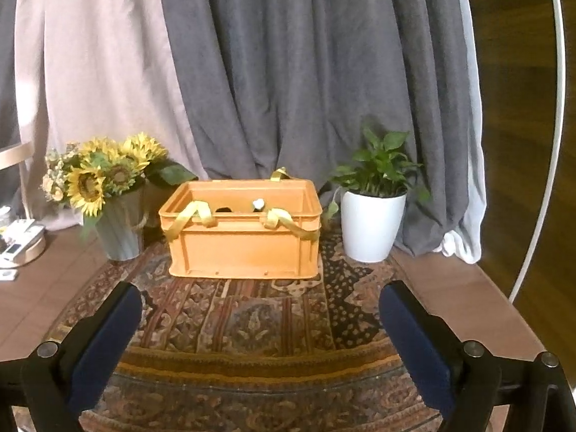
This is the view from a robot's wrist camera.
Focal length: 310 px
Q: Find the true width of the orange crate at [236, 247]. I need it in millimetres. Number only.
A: 280
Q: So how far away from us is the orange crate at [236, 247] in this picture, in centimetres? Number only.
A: 56.4
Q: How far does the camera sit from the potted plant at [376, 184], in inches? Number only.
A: 23.1
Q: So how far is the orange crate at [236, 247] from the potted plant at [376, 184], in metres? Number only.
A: 0.300
